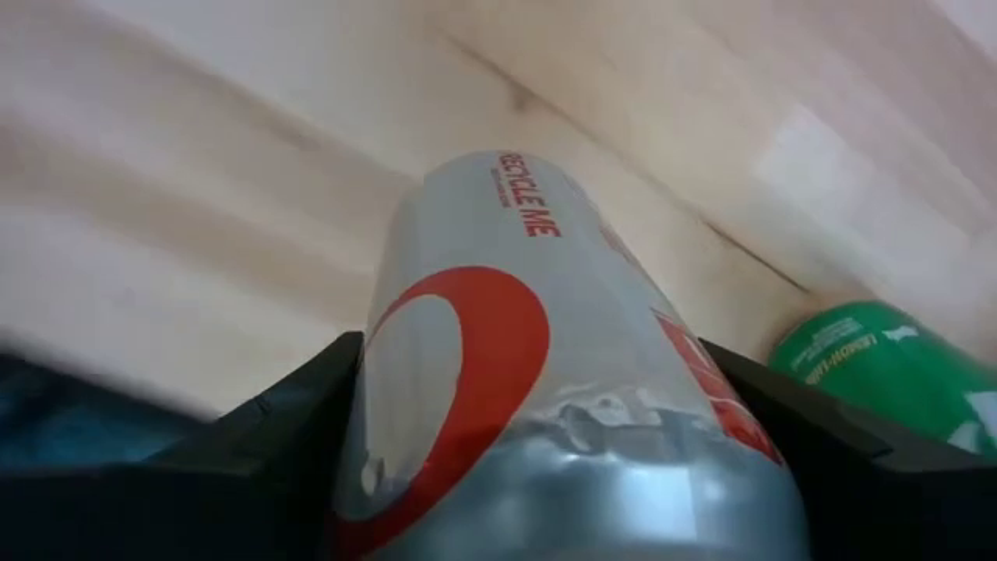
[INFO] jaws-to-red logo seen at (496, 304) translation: 1.0 centimetres left, 2.6 centimetres up, 2.8 centimetres back.
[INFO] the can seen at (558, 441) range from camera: 5.5 centimetres.
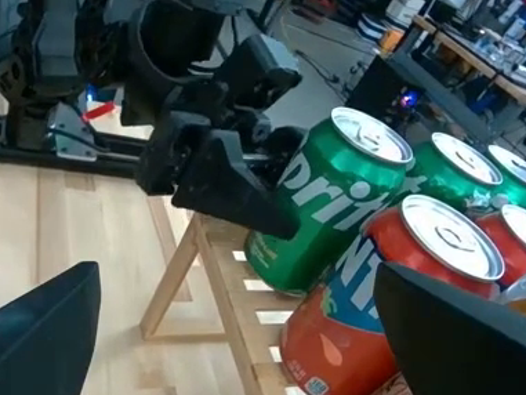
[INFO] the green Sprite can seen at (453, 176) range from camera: 28.8 centimetres.
